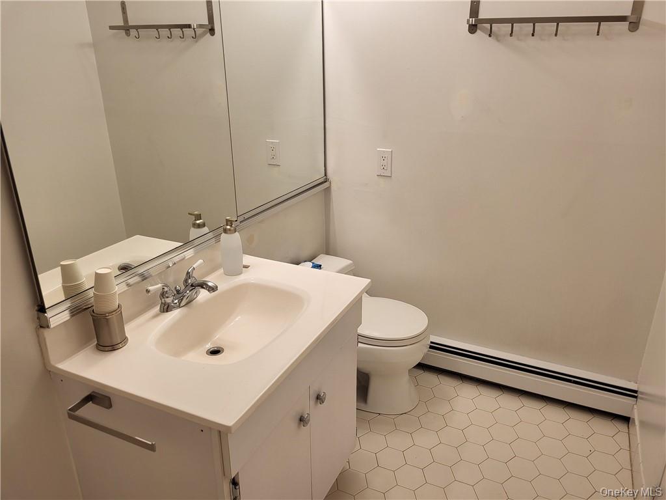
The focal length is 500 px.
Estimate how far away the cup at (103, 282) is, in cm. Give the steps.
Edge pixels: (104, 267), (104, 294)
True span: about 6.7 cm
Span in the image = 294 - 267 = 27 px
Depth = focal length * true span / span in the image = 500 * 6.7 / 27 = 124.1 cm
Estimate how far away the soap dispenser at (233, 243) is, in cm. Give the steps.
Edge pixels: (228, 217), (233, 276)
True span: about 19.9 cm
Span in the image = sqrt((233 - 228)^2 + (276 - 217)^2) = 59 px
Depth = focal length * true span / span in the image = 500 * 19.9 / 59 = 168.6 cm
